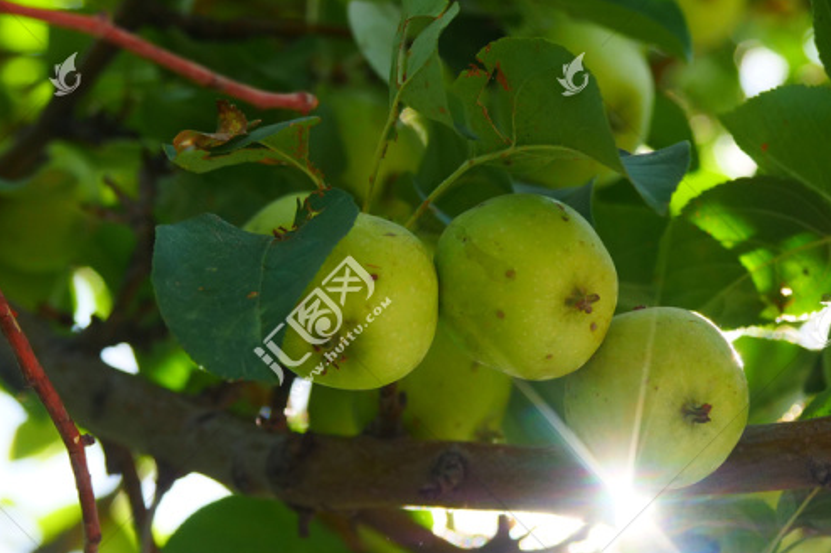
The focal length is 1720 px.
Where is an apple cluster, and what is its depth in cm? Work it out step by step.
Location: (523, 332)
Endpoints: (246, 228), (745, 410)
Span in pixels = sqrt((745 - 246)^2 + (410 - 228)^2) = 531 px
Real span: about 12.5 cm
Distance = focal length * real span / span in pixels = 1720 * 12.5 / 531 = 40.5 cm
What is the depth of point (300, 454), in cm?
43.6
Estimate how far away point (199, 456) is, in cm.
46.6
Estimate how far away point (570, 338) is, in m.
0.404
